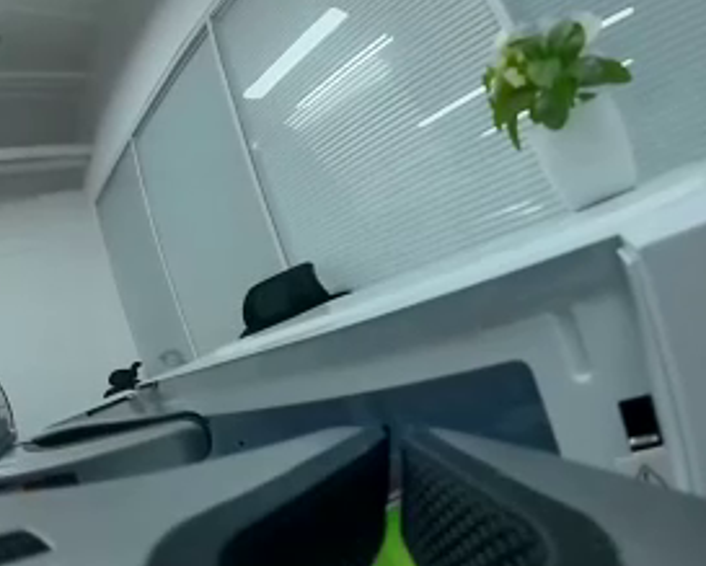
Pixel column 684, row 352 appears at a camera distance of 3 in.
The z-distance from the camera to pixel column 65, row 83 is 99 in.
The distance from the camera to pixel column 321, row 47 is 46 in.
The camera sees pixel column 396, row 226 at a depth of 46 in.
